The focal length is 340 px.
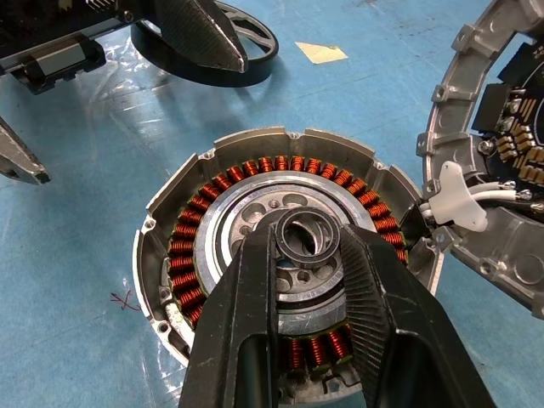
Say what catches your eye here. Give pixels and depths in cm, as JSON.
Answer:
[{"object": "spoked rotor", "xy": [259, 63], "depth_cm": 18.9}]

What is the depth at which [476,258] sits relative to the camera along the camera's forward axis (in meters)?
0.093

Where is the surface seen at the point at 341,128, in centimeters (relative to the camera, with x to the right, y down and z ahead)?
(4.0, -4.3, 18.7)

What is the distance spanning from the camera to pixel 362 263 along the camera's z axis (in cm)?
8.0

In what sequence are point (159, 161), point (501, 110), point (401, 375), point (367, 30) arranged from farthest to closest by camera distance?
point (367, 30) > point (159, 161) > point (501, 110) > point (401, 375)

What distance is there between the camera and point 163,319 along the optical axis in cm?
10.0

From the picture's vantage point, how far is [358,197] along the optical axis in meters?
0.124

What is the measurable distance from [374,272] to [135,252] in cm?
7.1

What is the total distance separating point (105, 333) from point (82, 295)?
0.75 inches

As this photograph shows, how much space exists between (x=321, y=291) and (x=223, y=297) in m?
0.039

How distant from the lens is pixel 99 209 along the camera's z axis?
0.154m

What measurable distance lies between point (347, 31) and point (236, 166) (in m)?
0.178

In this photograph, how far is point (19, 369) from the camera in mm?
117

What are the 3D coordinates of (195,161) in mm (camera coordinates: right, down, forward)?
(-27, -17, 124)

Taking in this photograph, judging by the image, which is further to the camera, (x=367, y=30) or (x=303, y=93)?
(x=367, y=30)

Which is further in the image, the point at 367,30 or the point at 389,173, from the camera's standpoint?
the point at 367,30

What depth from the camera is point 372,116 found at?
0.193 m

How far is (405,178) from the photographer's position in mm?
120
